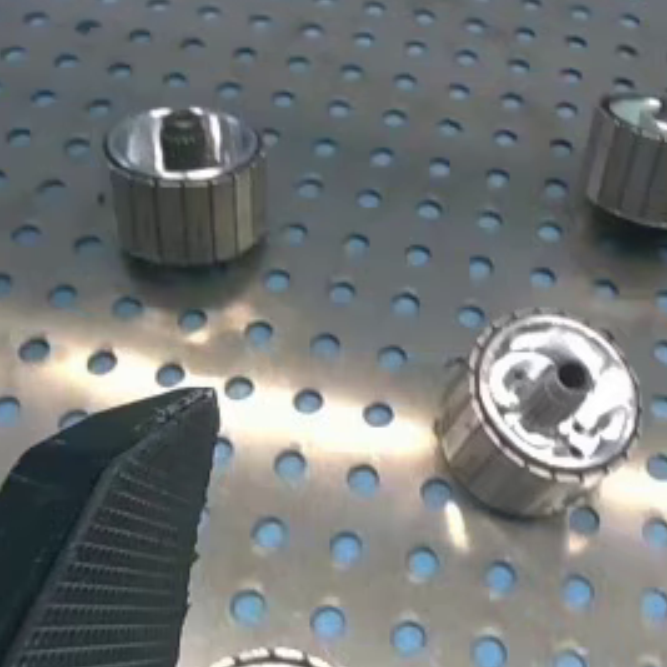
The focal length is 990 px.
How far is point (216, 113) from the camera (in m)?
0.240
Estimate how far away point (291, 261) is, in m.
0.245
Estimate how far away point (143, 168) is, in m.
0.226
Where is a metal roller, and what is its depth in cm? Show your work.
Position in the image: (186, 163)
Edges: (182, 109), (191, 266)
Size in pixels = √((191 - 182)² + (266 - 109)²) = 157 px
Actual size ≈ 3.8 cm
Depth = focal length · actual size / size in pixels = 990 · 3.8 / 157 = 24.0 cm
